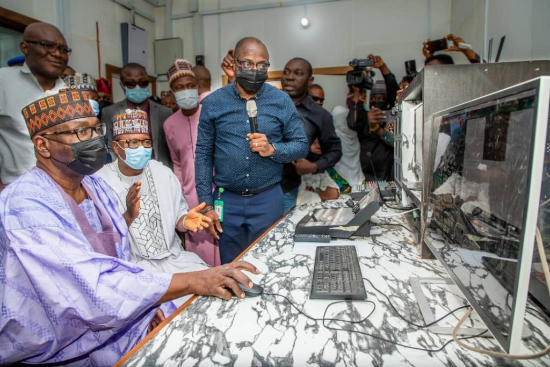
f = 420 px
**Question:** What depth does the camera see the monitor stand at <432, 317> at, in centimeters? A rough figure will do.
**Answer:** That's 89 centimeters.

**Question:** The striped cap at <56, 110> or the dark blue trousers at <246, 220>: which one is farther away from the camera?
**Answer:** The dark blue trousers, by depth.

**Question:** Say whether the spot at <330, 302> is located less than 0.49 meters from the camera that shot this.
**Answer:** no

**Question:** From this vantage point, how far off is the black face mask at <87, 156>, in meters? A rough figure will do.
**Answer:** The depth is 1.13 meters.

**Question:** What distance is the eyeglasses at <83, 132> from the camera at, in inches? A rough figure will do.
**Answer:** 45 inches from the camera.

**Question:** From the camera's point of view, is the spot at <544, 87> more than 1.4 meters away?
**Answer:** no

